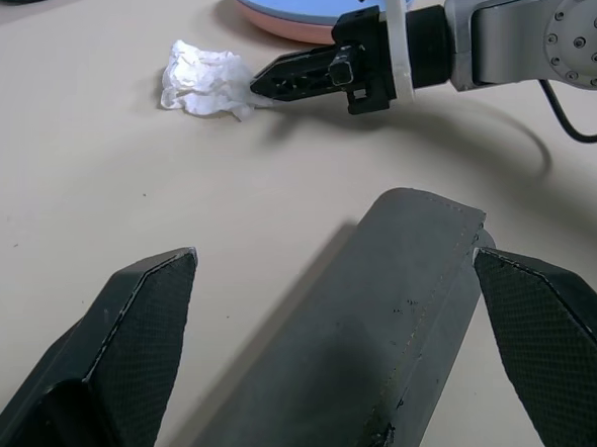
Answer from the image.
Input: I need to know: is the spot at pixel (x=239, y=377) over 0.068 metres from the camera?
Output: Yes
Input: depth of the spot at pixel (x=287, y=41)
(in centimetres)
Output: 39.3
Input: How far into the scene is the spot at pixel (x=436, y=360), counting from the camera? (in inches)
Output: 5.7
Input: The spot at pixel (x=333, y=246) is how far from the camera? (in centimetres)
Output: 20.9
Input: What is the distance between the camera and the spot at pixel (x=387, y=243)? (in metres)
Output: 0.174
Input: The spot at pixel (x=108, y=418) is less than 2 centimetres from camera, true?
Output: No
